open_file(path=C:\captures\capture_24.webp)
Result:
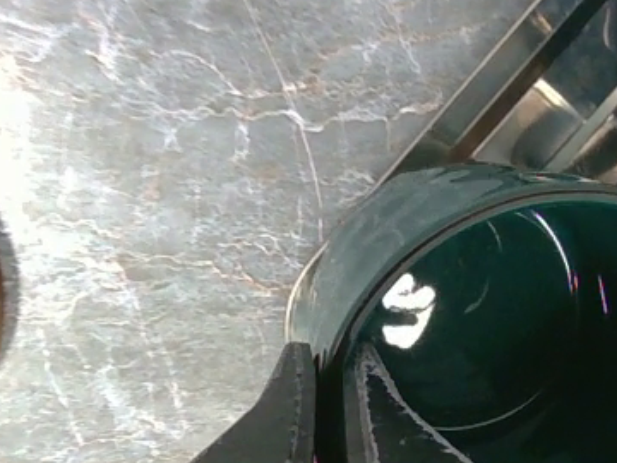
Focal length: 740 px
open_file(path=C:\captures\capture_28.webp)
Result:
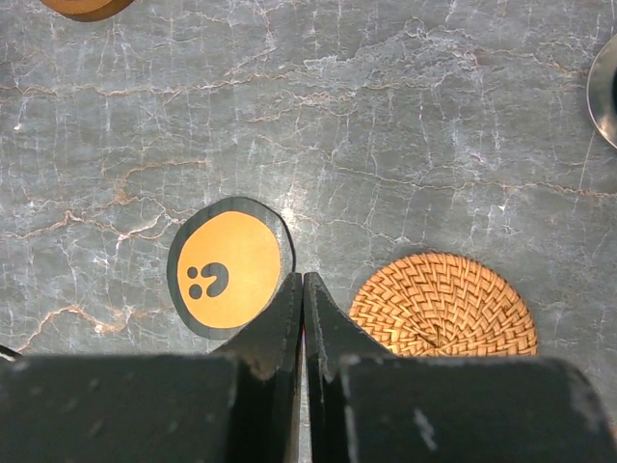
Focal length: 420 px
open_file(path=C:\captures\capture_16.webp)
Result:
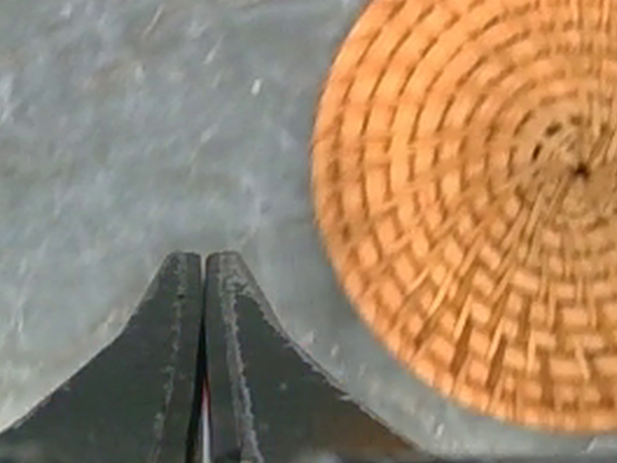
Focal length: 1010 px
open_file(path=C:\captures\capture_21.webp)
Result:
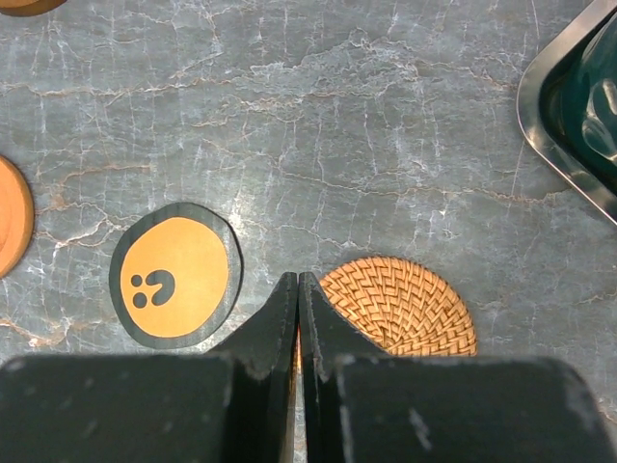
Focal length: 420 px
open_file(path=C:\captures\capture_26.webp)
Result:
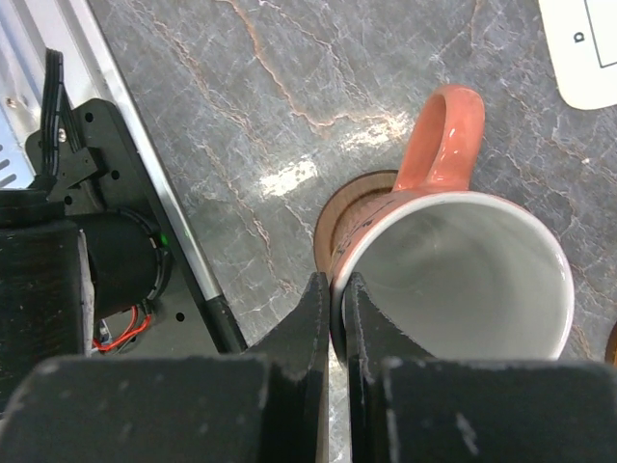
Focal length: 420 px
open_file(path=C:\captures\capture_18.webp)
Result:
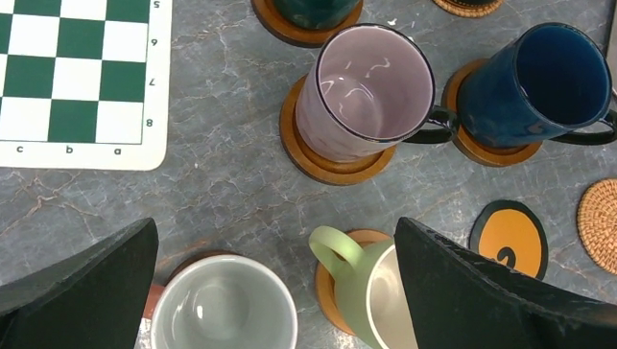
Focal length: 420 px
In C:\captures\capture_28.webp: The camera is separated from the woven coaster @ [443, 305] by 22.1 centimetres.
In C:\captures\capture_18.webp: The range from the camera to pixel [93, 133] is 33.0 centimetres.
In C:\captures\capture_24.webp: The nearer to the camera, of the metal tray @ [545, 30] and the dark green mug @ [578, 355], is the dark green mug.
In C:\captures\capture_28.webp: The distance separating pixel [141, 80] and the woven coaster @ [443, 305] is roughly 23.8 centimetres.
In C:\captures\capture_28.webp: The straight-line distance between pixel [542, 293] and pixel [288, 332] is 17.7 centimetres.
